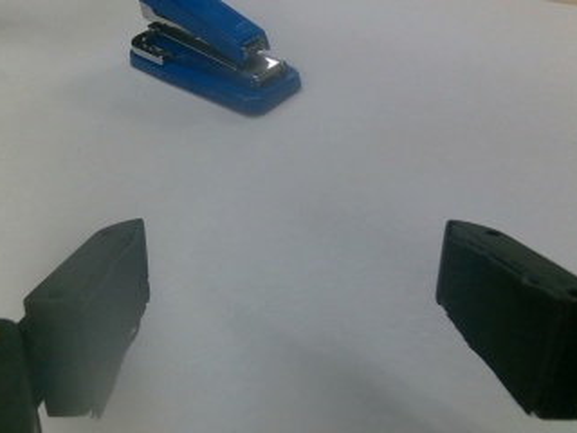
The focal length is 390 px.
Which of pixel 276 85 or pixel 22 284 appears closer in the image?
pixel 22 284

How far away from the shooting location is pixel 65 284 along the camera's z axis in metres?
0.064

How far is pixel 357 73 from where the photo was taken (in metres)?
0.268

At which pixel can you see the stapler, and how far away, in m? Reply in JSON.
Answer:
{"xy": [213, 56], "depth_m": 0.244}

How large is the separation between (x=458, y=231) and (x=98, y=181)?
0.180 m

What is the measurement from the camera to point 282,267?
164mm

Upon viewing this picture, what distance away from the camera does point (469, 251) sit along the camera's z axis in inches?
3.36

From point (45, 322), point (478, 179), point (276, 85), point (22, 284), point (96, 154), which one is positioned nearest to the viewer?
point (45, 322)

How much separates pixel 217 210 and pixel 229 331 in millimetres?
63

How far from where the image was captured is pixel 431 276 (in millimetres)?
160

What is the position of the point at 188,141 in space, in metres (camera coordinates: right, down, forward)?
(-0.058, -0.043, 0.223)

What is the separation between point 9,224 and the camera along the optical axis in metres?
0.181

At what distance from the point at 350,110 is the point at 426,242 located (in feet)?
0.336

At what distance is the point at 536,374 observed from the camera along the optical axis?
2.78 inches

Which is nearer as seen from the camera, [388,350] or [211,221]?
[388,350]

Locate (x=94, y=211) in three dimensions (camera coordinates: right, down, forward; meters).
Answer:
(-0.096, -0.002, 0.186)

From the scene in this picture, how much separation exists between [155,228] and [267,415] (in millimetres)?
97

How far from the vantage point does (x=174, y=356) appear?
13.8 centimetres
